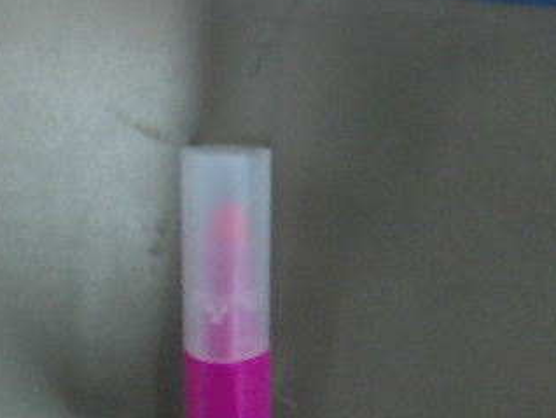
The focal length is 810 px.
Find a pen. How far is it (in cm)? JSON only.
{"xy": [224, 179], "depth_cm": 13.7}
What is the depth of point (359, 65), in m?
0.147
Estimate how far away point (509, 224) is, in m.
0.150
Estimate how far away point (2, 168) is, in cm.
15.4
